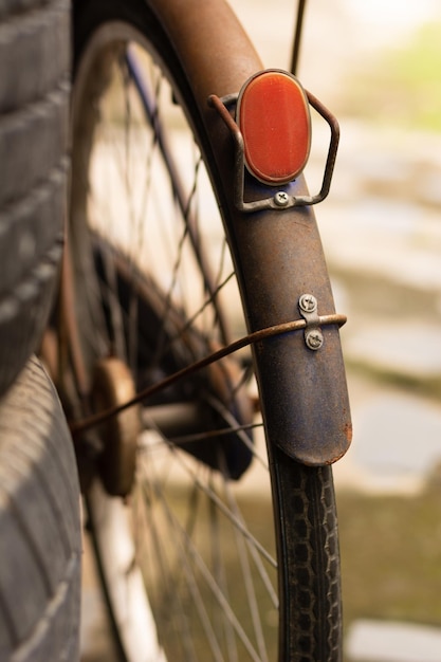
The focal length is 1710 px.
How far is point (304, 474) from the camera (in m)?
1.096
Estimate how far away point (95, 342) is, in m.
1.675
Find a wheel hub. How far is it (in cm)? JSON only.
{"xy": [116, 425], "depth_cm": 136.6}
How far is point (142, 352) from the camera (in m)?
1.693
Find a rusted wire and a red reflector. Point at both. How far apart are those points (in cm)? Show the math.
Rusted wire: at (199, 366), depth ~ 114.1 cm
Red reflector: at (274, 126), depth ~ 107.5 cm
Difference across the image ~ 16.0 cm
Depth difference = 114.1 - 107.5 = 6.6 cm
Total distance = sqrt(difference across the image**2 + depth difference**2) = sqrt(16.0**2 + 6.6**2) = 17.3 cm
